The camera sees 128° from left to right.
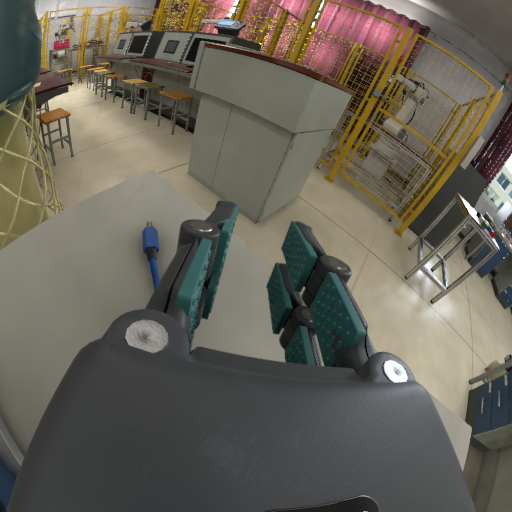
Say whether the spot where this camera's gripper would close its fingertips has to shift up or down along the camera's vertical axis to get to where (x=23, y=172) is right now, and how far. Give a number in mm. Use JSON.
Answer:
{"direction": "up", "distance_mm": 202}

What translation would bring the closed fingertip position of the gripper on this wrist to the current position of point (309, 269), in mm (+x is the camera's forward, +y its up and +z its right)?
(-30, -2, 25)

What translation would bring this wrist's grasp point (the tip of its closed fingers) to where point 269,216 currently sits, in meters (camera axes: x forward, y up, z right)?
(1.474, 0.283, 0.097)

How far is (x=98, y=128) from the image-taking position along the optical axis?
180.1 cm

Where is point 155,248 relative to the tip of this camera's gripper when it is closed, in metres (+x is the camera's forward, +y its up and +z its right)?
(0.068, 0.011, -0.091)

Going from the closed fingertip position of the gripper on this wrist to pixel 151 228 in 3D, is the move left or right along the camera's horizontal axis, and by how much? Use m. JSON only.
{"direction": "left", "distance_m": 0.100}

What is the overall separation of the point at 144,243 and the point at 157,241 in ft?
0.043

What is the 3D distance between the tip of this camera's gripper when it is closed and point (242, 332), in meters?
0.082

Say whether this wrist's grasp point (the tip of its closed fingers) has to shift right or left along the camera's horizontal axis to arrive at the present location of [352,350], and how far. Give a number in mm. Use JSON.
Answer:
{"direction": "right", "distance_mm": 29}

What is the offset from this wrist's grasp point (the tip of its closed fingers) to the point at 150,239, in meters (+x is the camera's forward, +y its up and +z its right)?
(0.068, 0.019, -0.097)

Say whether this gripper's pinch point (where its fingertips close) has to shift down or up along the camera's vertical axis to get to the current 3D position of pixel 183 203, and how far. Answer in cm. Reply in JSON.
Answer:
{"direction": "up", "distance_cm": 6.6}

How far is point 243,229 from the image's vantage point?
4.724ft

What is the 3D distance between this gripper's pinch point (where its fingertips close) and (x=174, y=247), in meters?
0.119

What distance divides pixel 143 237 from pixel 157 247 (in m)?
0.020

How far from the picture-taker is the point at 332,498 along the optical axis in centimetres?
1.7

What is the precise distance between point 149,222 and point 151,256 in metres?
0.045

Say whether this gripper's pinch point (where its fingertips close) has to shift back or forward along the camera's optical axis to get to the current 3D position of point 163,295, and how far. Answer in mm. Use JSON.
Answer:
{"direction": "back", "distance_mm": 76}

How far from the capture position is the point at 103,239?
0.195 metres

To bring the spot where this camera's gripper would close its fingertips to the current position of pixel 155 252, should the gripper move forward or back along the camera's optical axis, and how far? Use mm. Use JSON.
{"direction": "forward", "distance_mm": 66}

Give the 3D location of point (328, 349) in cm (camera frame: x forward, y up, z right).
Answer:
(6.9, -3.1, 2.4)
